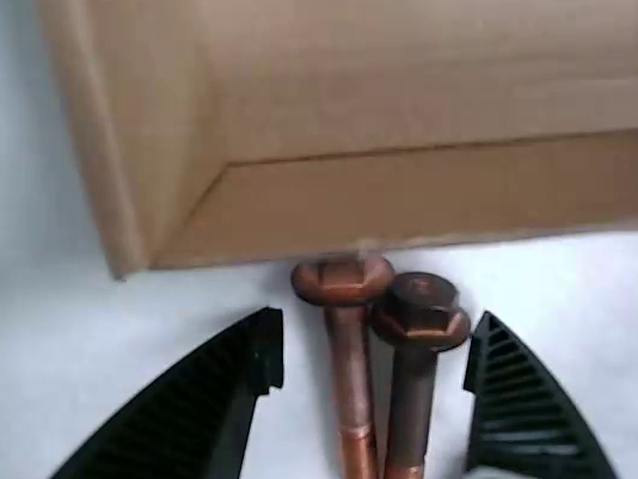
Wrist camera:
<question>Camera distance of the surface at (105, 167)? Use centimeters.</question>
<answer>about 6 centimeters</answer>
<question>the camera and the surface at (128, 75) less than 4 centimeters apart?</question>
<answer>no</answer>
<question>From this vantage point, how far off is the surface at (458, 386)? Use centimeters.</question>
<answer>about 14 centimeters</answer>
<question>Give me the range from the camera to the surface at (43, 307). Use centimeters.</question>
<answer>about 13 centimeters</answer>
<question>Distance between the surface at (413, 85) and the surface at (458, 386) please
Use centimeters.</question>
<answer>about 8 centimeters</answer>
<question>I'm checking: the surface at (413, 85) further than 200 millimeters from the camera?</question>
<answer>no</answer>
